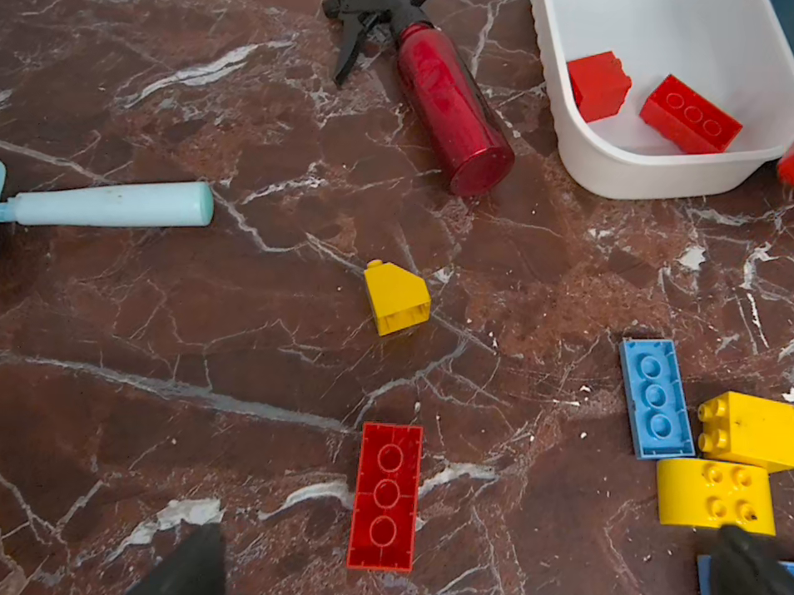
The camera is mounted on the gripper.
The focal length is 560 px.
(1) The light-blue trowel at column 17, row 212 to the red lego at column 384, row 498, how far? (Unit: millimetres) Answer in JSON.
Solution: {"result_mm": 258}
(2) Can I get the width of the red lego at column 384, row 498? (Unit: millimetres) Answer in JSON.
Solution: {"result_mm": 32}
